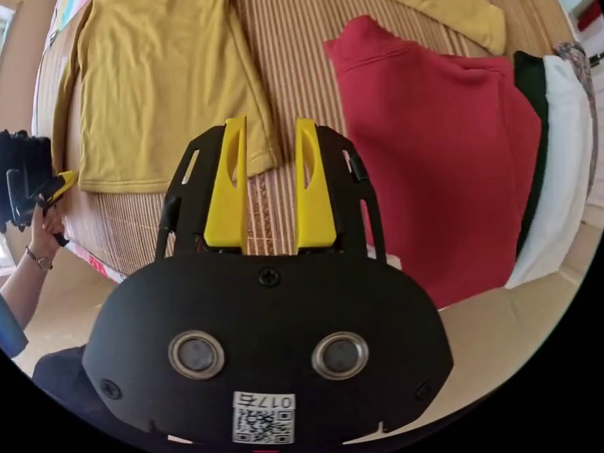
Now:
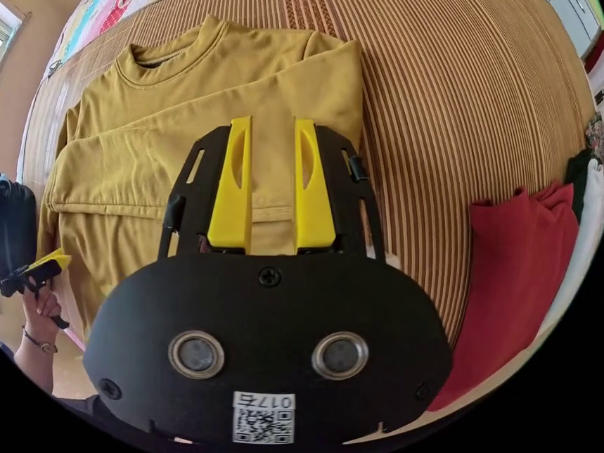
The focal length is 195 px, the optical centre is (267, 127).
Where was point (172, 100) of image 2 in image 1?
[138, 20]
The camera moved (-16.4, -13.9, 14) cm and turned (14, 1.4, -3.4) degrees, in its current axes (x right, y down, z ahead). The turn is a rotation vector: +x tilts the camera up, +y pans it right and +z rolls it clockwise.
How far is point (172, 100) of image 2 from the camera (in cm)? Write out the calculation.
Match in image 1: (138, 20)
Lens distortion: too large to triangulate
Depth ≈ 27.5 cm
